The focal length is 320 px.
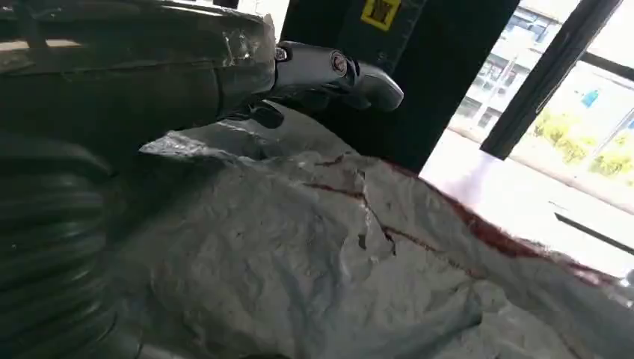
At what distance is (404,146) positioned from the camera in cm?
22.4

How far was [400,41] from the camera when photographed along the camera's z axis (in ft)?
0.66

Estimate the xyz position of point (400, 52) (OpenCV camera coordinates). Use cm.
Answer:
(5.0, -8.2, 20.5)

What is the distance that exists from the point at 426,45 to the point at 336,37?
0.06 meters

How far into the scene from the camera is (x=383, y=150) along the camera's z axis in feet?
0.76

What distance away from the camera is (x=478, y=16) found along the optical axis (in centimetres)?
18.2

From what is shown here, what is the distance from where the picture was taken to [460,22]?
18.6 centimetres

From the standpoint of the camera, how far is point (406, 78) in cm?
20.8

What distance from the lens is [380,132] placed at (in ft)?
0.74

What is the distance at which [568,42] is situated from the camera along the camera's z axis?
1.50 meters

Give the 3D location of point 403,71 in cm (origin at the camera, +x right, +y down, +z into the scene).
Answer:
(5.2, -7.1, 20.8)

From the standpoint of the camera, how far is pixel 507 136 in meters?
1.73

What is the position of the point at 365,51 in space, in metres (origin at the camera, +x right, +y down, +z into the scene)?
(0.029, -0.086, 0.213)
